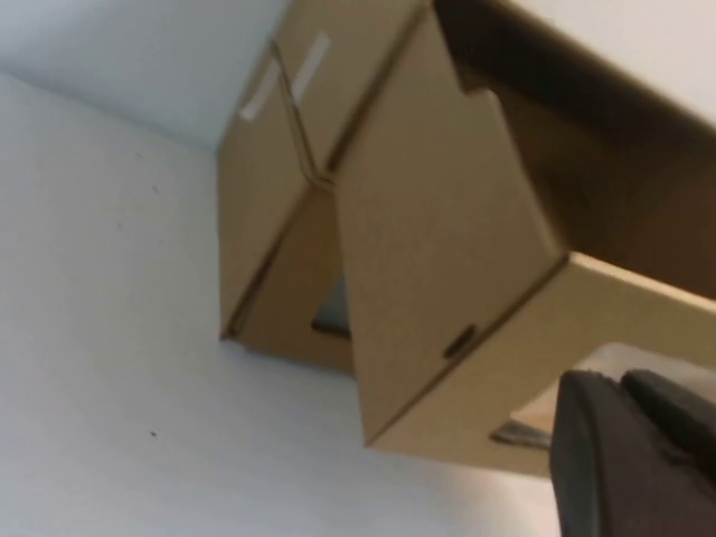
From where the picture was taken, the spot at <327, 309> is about 47.1 centimetres away.
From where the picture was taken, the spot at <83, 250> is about 49.0 centimetres away.
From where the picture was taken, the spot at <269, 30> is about 68.0 centimetres away.
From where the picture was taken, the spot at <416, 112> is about 34.1 centimetres away.
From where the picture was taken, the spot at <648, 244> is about 51.3 centimetres away.
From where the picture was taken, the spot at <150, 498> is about 34.9 centimetres away.
